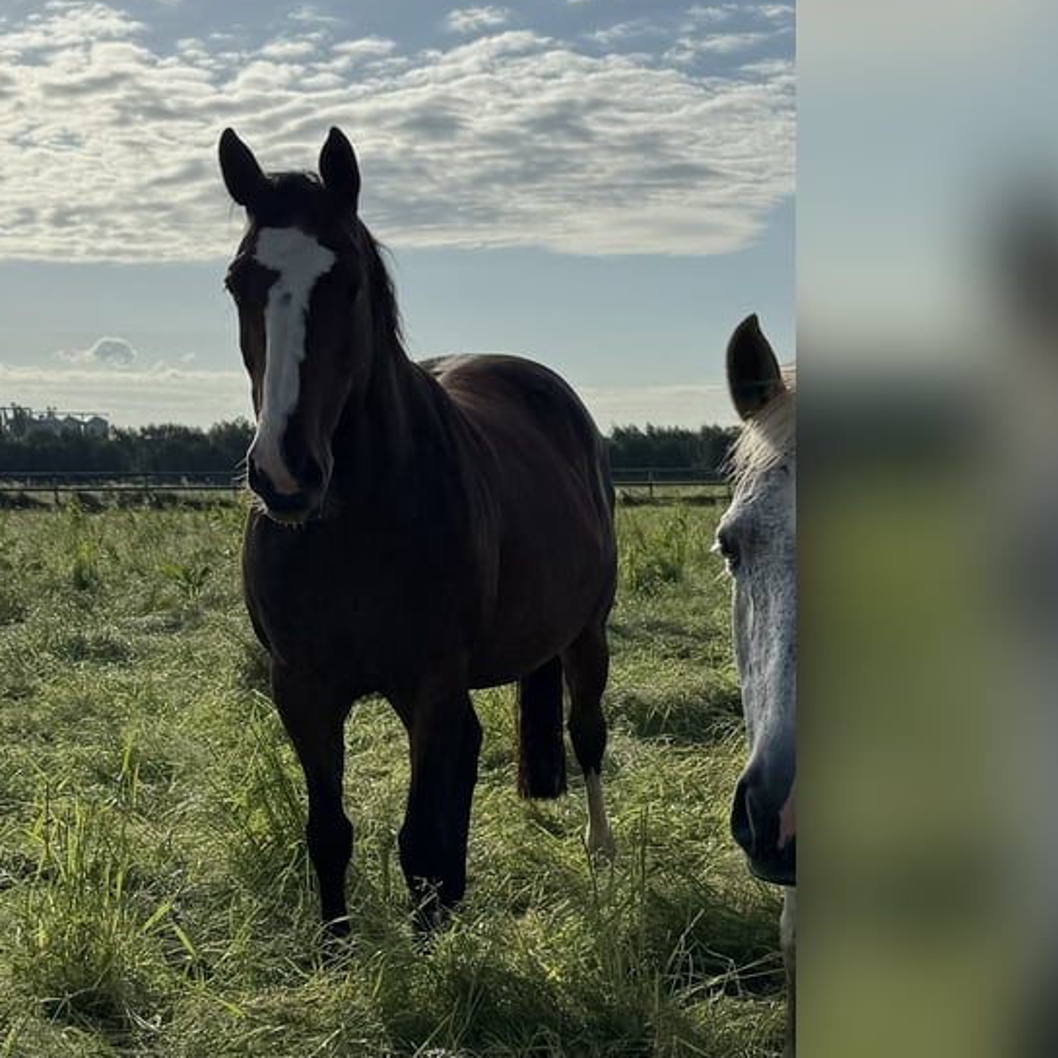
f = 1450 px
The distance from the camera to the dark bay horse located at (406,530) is 362.0 centimetres.
